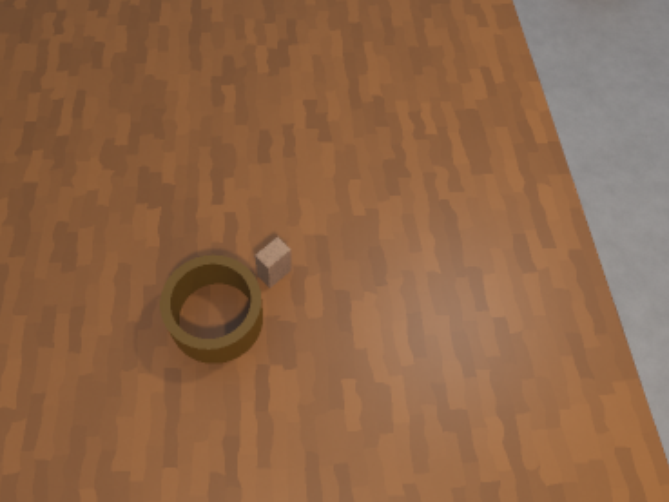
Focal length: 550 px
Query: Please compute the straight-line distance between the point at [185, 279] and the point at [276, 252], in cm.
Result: 9.3 cm
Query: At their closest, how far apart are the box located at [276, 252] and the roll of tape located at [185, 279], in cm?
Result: 1.4 cm
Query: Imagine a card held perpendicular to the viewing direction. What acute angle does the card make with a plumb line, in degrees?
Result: 63°
